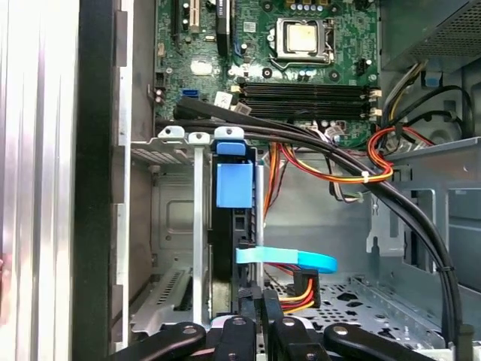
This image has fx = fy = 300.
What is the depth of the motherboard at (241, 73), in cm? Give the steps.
Actual span ≈ 24.2 cm
Edges: (155, 73), (377, 73)
Apparent span = 377 - 155 = 222 px
Depth = focal length × actual span / apparent span = 300 × 24.2 / 222 = 32.7 cm
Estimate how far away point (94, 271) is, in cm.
15.4
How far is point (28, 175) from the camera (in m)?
0.322
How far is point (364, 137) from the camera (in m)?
0.326
